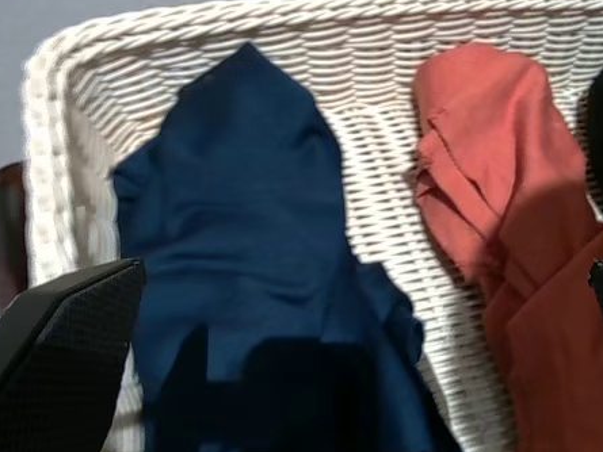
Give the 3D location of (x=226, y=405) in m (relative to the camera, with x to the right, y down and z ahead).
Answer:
(-0.027, 0.065, 0.191)

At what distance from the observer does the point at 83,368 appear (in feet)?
0.279

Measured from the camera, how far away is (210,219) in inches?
8.40

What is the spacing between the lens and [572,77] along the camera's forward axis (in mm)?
344

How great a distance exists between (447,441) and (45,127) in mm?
212

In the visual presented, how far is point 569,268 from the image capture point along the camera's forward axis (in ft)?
0.769

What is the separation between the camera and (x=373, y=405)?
212 mm

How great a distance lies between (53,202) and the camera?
20.0cm

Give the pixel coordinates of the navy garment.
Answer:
[244, 288]

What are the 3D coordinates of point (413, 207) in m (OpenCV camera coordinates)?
(0.062, -0.010, 0.292)

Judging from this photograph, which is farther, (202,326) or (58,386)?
(202,326)

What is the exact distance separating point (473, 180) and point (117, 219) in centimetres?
17.0

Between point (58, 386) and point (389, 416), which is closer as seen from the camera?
point (58, 386)

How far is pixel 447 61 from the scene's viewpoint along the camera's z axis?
294 mm

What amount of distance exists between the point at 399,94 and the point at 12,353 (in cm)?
28.6

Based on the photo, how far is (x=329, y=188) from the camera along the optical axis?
0.227 metres

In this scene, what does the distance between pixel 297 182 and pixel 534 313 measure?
0.121 meters

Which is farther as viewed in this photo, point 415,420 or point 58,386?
point 415,420
